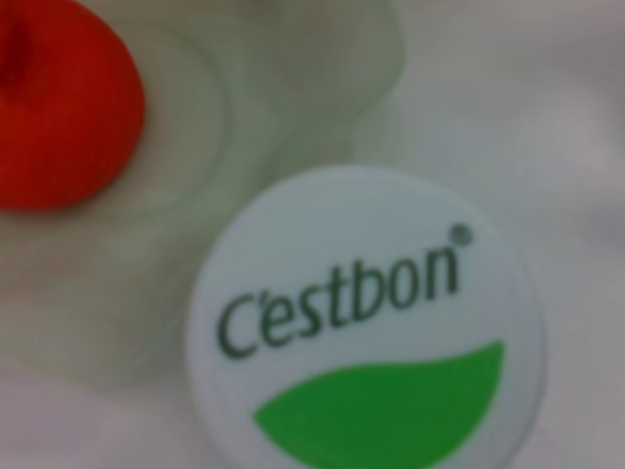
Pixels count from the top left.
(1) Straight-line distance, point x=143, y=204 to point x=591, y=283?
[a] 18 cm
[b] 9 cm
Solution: [a]
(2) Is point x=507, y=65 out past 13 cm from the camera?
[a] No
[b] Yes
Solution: [b]
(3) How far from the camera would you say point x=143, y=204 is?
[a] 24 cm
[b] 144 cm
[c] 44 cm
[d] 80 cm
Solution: [a]
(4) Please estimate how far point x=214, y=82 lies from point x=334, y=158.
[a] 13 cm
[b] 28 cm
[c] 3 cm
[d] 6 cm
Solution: [d]
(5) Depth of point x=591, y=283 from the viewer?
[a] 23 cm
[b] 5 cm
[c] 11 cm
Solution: [a]
